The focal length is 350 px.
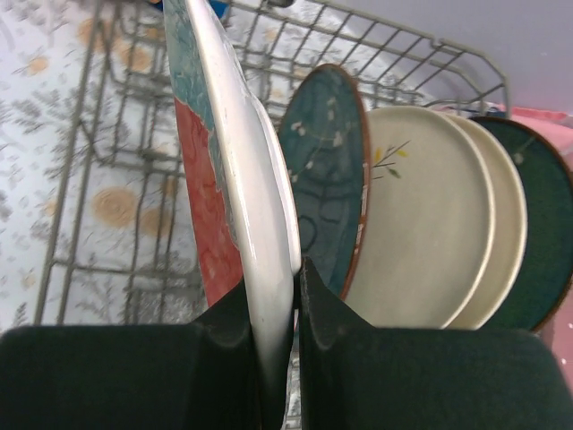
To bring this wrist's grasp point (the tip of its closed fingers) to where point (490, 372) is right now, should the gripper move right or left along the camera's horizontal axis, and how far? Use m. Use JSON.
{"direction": "right", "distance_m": 0.020}

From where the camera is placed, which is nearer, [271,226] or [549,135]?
[271,226]

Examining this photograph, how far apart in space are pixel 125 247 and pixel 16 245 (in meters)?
0.088

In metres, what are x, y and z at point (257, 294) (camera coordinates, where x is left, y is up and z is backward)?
(0.008, -0.019, -0.091)

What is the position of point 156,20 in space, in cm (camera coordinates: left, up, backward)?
(14.2, 21.5, -37.7)

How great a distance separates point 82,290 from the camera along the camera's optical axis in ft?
1.028

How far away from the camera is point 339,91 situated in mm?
225

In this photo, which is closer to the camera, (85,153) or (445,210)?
(445,210)

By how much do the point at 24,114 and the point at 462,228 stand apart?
1.268 ft

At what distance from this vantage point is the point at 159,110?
362 mm

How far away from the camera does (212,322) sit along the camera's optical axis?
80 mm

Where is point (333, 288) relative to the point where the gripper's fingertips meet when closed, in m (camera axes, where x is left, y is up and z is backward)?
(-0.027, -0.019, -0.044)

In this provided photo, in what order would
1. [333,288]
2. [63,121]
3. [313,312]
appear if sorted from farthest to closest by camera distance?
1. [63,121]
2. [333,288]
3. [313,312]

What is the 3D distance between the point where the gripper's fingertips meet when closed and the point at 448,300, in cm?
14.0

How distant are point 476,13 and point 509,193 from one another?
0.903ft

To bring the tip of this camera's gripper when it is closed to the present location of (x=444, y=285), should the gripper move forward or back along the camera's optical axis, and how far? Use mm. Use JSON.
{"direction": "forward", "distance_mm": 87}

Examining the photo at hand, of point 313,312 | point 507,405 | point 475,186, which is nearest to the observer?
point 507,405

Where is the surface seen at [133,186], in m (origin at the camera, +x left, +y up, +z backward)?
(0.149, 0.031, -0.342)

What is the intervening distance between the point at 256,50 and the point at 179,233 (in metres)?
0.233

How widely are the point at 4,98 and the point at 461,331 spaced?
41.7 centimetres

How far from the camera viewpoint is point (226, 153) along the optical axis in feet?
0.302

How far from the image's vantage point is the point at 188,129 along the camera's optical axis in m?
0.230

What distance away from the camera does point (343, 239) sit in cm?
19.3

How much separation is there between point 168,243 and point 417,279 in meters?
0.229

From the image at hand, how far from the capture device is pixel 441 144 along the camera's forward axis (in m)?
0.261

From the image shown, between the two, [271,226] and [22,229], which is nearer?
[271,226]

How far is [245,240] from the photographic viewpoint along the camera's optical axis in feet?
0.300
